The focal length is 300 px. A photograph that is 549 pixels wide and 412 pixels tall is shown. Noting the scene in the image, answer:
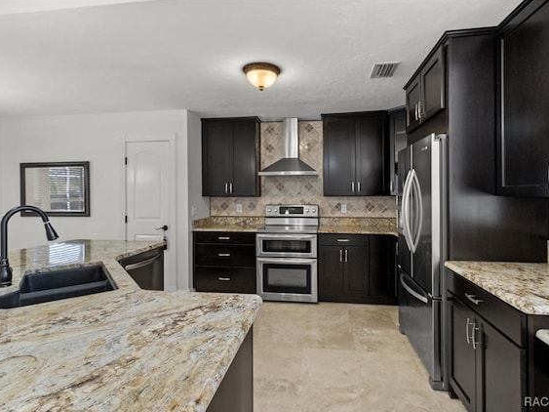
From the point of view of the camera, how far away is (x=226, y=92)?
3.19m

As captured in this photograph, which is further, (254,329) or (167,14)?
(254,329)

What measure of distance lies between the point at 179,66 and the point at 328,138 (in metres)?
2.13

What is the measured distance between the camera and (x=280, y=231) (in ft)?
12.3

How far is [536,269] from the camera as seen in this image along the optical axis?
5.56 ft

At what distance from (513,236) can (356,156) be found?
2309mm

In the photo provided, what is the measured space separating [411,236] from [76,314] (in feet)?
7.06

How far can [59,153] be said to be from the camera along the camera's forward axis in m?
4.19

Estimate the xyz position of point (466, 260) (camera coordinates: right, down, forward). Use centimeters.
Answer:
(126, 35, 191)

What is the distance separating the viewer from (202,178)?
4341 millimetres

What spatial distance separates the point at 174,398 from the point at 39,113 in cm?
483

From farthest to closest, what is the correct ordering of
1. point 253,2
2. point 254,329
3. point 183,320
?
1. point 254,329
2. point 253,2
3. point 183,320

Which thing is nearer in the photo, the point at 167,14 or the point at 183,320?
the point at 183,320

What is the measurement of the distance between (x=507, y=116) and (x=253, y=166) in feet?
9.82

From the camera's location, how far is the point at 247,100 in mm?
3449

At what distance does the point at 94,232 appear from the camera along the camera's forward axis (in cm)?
413

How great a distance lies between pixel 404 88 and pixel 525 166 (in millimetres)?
1618

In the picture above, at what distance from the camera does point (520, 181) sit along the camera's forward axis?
165 centimetres

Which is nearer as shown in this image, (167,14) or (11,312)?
(11,312)

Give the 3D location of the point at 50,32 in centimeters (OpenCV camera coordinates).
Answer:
(-152, -118, 209)

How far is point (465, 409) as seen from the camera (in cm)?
184

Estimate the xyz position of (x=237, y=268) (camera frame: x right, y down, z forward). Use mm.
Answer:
(-474, 816, 3891)

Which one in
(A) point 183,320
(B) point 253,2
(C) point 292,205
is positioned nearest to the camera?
(A) point 183,320
